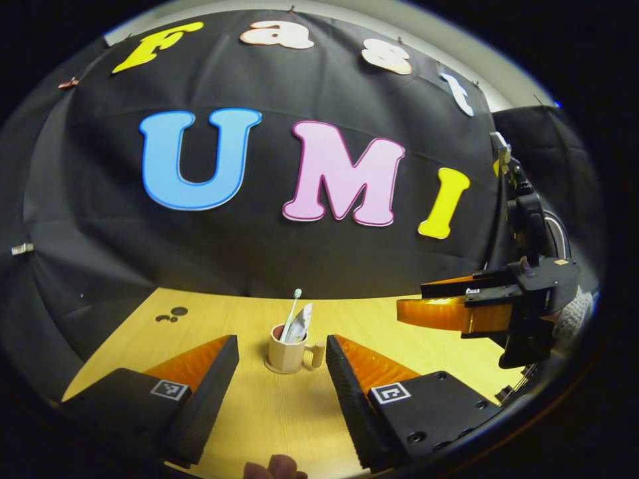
Input: Between the spot at pixel (287, 298) and the spot at pixel (290, 152), which is at greater depth?
Output: The spot at pixel (287, 298).
Input: Between the spot at pixel (316, 367) and the spot at pixel (294, 391), which is at greater depth?
Output: The spot at pixel (316, 367).
Input: Between the spot at pixel (331, 320) and the spot at pixel (250, 382), which is at greater depth?
Output: The spot at pixel (331, 320).
Input: Checking: how far is the spot at pixel (177, 269) from my camera right now, in mm? Roughly is fine.
Output: Around 564 millimeters.
